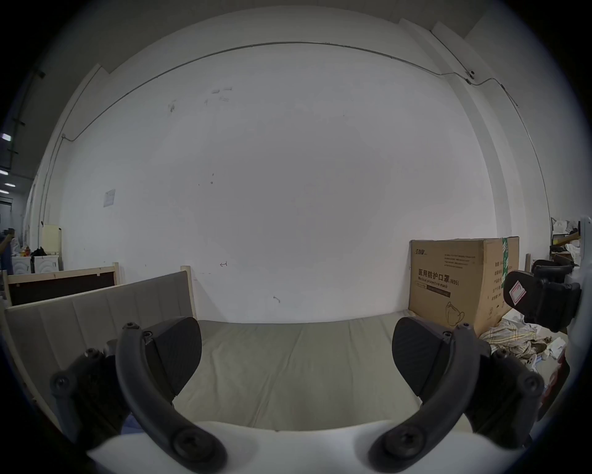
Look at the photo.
[INFO] point x=424, y=232 distance from lens: 105.4 centimeters
[INFO] viewer distance to point x=403, y=179: 106.0 centimeters
[INFO] depth of point x=422, y=223: 105.5 centimeters
